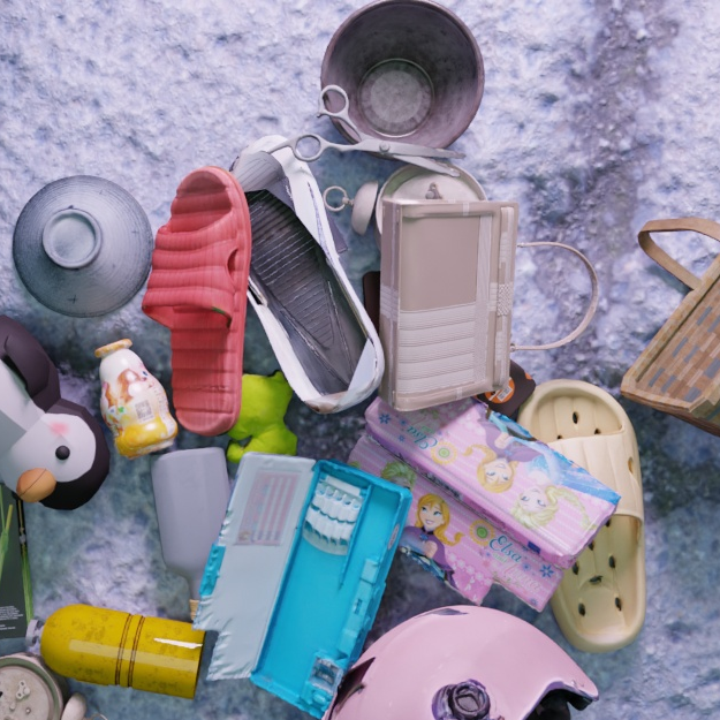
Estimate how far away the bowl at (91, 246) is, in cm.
98.9
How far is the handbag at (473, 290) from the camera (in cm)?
92.8
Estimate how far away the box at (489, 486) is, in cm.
94.4
